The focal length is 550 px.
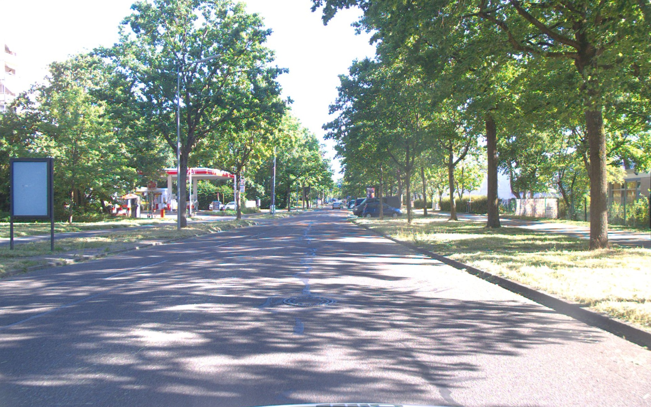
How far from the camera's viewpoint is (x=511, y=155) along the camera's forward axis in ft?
151

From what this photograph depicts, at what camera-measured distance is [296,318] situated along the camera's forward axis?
23.8ft

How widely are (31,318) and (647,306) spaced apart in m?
8.45

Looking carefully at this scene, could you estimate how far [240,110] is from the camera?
103 ft

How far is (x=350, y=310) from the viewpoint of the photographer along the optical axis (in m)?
7.82

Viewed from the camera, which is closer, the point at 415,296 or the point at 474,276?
the point at 415,296

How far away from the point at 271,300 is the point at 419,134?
75.0ft

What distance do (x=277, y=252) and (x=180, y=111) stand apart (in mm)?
17259

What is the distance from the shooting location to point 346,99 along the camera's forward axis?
112 feet

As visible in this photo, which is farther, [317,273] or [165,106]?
[165,106]

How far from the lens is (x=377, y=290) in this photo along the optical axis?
9.50 m

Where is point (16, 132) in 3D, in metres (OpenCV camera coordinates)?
(-24.83, -5.08, 43.26)

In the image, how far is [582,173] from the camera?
3735cm

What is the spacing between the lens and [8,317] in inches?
313

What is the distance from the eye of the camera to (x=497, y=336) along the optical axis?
21.0 feet

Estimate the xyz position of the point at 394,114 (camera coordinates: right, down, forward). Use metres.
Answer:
(3.61, -4.63, 31.02)

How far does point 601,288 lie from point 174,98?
25.1 m

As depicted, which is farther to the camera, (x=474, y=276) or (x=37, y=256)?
(x=37, y=256)

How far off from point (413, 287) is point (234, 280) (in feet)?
11.3

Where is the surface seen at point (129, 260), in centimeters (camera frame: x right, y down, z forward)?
(-600, 171, 1633)

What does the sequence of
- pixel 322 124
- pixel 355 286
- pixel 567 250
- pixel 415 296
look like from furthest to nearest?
pixel 322 124
pixel 567 250
pixel 355 286
pixel 415 296

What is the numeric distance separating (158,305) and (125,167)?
112ft

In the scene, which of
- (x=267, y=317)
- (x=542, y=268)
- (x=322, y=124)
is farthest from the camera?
(x=322, y=124)
